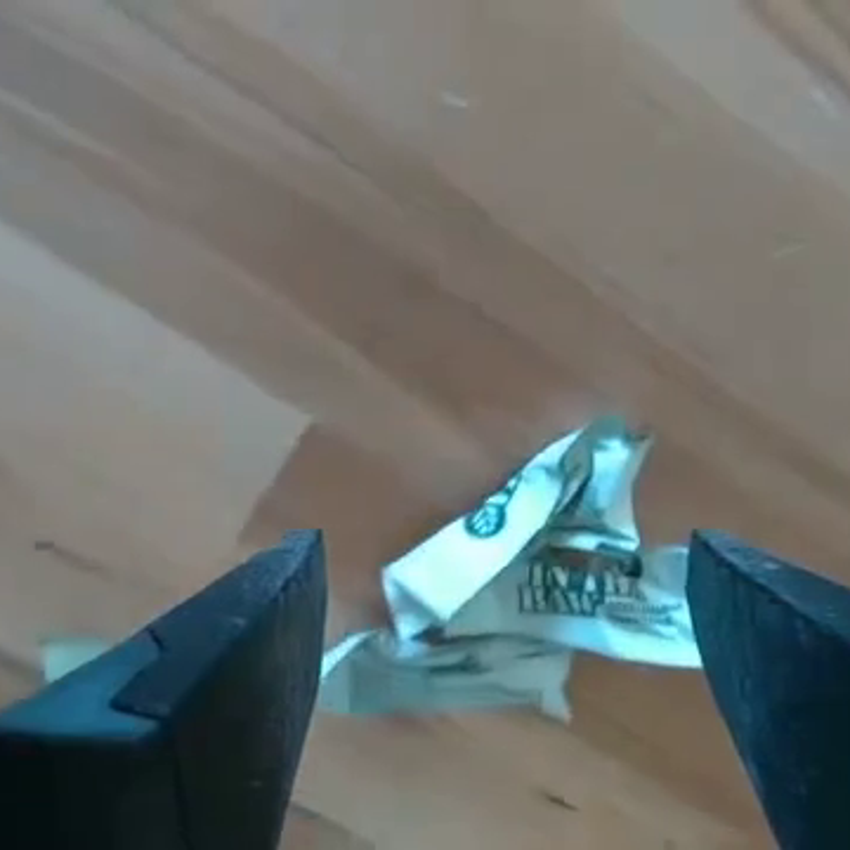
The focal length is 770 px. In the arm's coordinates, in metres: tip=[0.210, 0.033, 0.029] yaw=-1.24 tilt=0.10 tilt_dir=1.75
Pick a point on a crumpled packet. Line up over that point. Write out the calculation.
Crumpled packet: at (551, 567)
Going straight down, the gripper lands at: (522, 447)
Offset right in the image ≈ 0.006 m
Offset up in the image ≈ -0.022 m
Image right, in the arm's axes = (cos(yaw), sin(yaw)) = (cos(-1.24), sin(-1.24)) = (0.325, -0.946)
Image up, in the arm's axes = (-sin(yaw), cos(yaw)) = (0.946, 0.325)
Move = offset right * image right + offset up * image up = 0.006 * (0.325, -0.946) + (-0.022) * (0.946, 0.325) = (-0.019, -0.013) m
New position = tip + move = (0.210, 0.033) + (-0.019, -0.013) = (0.191, 0.020) m
Length of the move = sqrt((-0.019)^2 + (-0.013)^2) = 0.023 m
Lined up already (within 0.02 m)? 0.023 >= 0.02, so no
